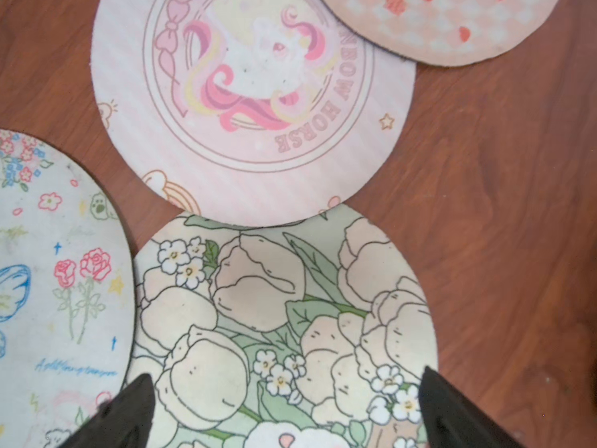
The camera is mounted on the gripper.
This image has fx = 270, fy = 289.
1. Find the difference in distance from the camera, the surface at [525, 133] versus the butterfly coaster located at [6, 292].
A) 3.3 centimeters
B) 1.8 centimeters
A
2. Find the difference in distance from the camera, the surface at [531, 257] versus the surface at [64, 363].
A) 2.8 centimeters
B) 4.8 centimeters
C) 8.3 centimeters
A
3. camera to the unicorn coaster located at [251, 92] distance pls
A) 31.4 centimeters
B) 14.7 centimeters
B
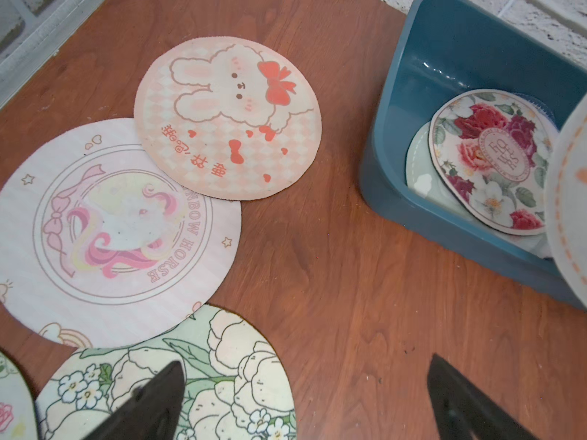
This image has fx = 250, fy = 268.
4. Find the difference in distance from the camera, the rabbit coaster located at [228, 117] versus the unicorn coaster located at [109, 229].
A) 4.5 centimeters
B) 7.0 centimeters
A
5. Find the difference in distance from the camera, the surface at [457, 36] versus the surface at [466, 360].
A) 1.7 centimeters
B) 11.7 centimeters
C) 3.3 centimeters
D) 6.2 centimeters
D
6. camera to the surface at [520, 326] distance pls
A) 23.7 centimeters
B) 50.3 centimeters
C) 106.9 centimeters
A
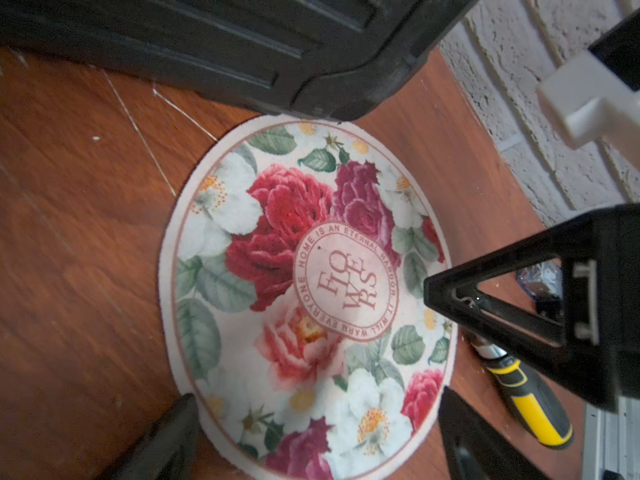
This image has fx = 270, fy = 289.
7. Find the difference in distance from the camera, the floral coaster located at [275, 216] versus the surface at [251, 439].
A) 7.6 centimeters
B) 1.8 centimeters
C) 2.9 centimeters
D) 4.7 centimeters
C
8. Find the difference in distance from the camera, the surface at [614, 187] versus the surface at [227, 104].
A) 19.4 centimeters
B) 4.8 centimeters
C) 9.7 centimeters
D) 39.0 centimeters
A
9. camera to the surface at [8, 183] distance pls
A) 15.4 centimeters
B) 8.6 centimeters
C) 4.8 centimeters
B
